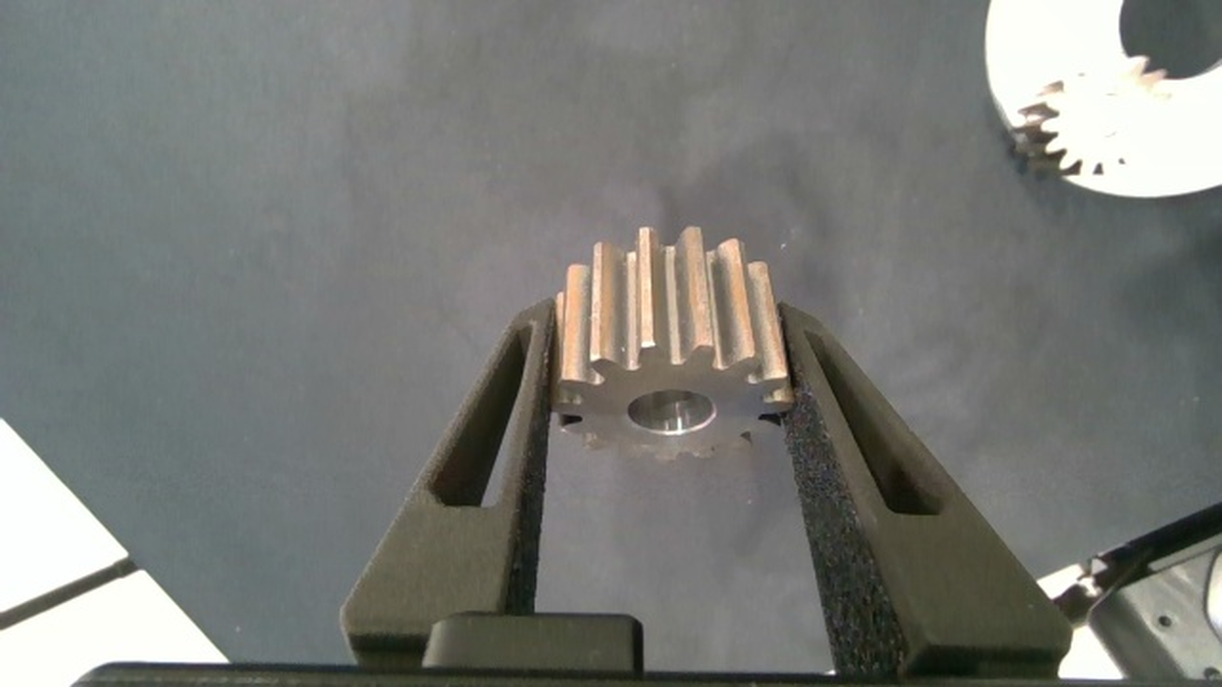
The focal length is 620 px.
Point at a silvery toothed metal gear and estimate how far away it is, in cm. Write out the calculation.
Position in the image: (673, 369)
Endpoints: (556, 347), (781, 338)
Span in pixels = √((781 - 556)² + (347 - 338)²) = 225 px
Physical span ≈ 3.9 cm
Depth = focal length × physical span / span in pixels = 620 × 3.9 / 225 = 10.7 cm
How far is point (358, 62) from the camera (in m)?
0.287
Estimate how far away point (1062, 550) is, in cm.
30.8
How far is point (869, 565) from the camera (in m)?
0.072
